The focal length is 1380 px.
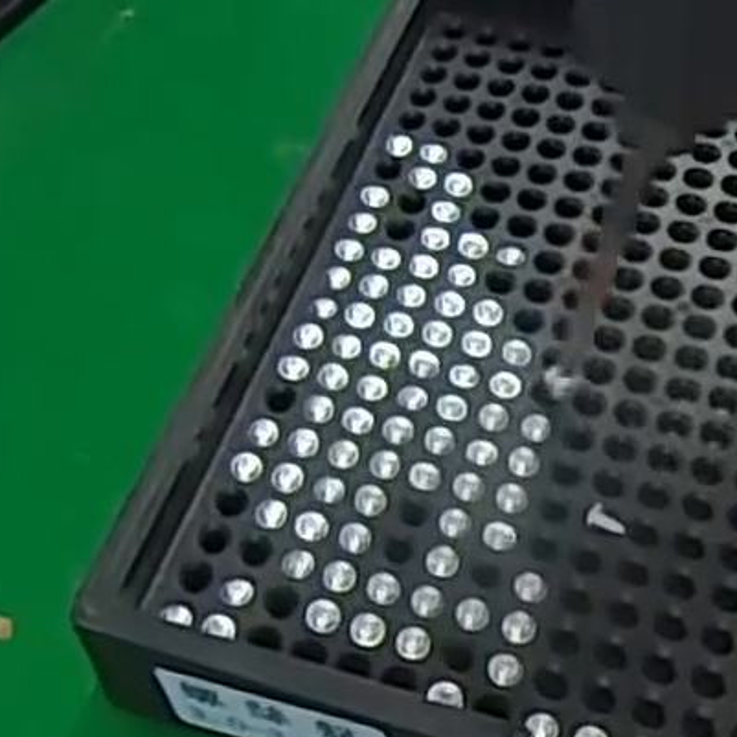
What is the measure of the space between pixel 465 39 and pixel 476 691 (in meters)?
0.12

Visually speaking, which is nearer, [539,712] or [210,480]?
[539,712]

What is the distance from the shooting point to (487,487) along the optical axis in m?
0.18

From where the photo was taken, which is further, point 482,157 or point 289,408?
point 482,157

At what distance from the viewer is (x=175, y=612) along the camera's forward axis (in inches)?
6.97

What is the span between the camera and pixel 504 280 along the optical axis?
0.21 m

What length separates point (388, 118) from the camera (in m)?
0.23

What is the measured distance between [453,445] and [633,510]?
0.03m

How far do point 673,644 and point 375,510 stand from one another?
4.2 centimetres

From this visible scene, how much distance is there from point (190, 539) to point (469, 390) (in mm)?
44

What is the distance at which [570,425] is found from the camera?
19.1 centimetres

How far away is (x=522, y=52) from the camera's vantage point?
238mm

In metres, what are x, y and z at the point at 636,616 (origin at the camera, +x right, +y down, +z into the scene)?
(0.034, 0.031, 0.174)

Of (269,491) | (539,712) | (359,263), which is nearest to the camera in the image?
(539,712)

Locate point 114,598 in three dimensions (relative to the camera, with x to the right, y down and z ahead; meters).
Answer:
(-0.031, 0.028, 0.168)

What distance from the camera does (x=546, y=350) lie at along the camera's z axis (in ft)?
0.65

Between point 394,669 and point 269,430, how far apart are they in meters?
0.04

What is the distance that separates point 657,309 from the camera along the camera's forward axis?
201 millimetres

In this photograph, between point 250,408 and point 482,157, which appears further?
point 482,157

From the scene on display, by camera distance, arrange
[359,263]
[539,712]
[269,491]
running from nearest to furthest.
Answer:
1. [539,712]
2. [269,491]
3. [359,263]

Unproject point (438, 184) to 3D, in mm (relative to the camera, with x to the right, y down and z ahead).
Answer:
(11, -29, 221)

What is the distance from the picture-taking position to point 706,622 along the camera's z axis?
0.17 m
